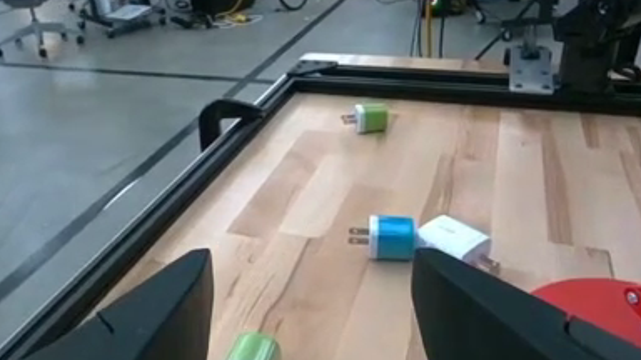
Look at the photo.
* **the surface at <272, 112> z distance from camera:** 0.70 m
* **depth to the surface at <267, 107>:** 0.69 m
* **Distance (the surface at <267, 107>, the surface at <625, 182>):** 0.40 m
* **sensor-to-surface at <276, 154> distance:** 0.61 m
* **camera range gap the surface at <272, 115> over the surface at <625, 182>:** 0.16 m
